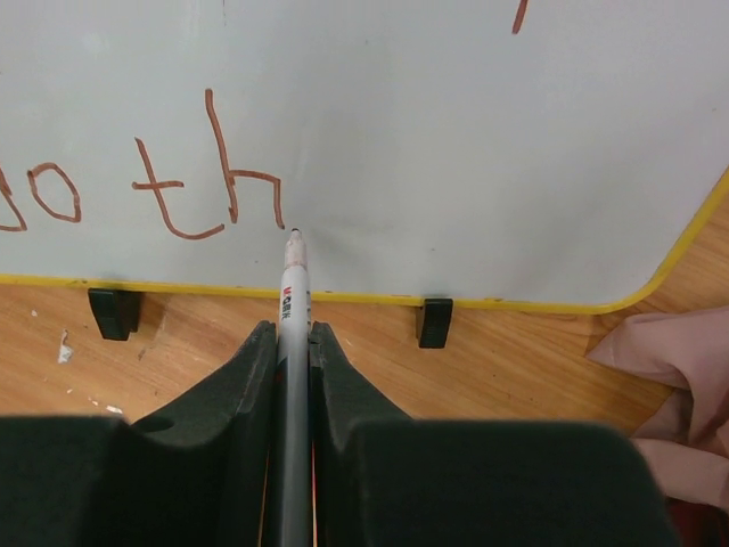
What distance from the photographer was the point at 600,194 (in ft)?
0.66

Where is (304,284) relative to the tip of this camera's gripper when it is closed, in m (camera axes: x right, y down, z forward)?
(0.001, -0.015, 0.013)

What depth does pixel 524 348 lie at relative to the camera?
0.27 m

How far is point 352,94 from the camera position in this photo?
6.64 inches

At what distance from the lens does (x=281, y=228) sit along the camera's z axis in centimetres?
20.9

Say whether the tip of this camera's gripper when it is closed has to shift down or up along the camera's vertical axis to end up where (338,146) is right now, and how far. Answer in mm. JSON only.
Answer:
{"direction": "up", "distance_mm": 66}

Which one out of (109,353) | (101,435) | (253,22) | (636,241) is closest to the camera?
(101,435)

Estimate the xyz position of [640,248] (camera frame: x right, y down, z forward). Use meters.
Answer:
(0.117, -0.011, 0.221)

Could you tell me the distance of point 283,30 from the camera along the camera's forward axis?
153 mm

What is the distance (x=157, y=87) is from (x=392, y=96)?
0.268 ft

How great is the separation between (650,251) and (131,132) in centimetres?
21.9

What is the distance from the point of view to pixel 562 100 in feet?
0.57

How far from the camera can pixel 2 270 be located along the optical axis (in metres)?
0.22

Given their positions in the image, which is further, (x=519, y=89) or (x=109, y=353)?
(x=109, y=353)

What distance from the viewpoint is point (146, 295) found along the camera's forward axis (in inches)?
10.06

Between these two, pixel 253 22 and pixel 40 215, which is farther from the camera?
pixel 40 215

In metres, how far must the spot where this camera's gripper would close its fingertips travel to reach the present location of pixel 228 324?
0.12

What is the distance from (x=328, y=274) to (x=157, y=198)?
0.08 metres

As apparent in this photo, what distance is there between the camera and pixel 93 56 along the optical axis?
6.12 inches

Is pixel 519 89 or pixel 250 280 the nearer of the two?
pixel 519 89

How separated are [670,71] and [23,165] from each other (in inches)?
9.34

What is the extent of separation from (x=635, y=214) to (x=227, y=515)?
0.20 m

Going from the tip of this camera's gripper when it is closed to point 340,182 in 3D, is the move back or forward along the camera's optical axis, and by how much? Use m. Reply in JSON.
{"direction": "forward", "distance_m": 0.046}

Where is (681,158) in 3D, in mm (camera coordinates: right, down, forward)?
(116, -42, 191)

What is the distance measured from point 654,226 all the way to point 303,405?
6.89 inches

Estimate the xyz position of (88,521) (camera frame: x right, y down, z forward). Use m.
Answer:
(-0.019, 0.017, 0.031)

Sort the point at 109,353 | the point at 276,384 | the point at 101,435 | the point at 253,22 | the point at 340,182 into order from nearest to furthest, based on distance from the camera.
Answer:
1. the point at 101,435
2. the point at 276,384
3. the point at 253,22
4. the point at 340,182
5. the point at 109,353
